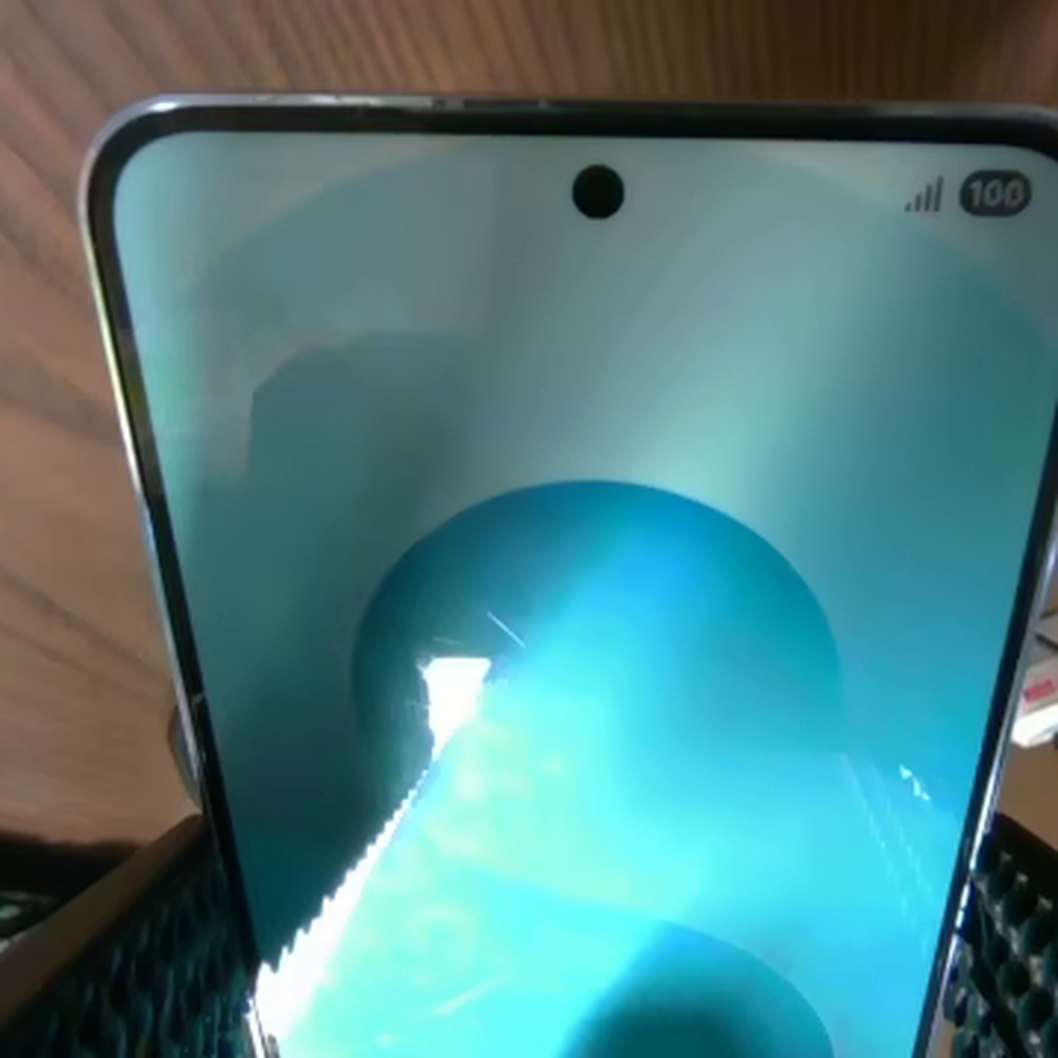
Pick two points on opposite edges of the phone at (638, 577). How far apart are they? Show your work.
Actual span ≈ 7.1 cm
Endpoints: (154, 574), (1044, 581)
Span in the image = √((1044 − 154)² + (581 − 574)²) = 890 px
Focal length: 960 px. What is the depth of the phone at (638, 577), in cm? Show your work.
Distance from the camera = focal length × actual span ÷ span in the image = 960 × 7.1 ÷ 890 = 7.7 cm
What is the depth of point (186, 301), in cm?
6.8
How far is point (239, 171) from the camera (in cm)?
6.5
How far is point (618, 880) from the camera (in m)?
0.088
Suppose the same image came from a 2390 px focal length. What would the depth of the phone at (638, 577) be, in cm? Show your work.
Distance from the camera = focal length × actual span ÷ span in the image = 2390 × 7.1 ÷ 890 = 19.1 cm
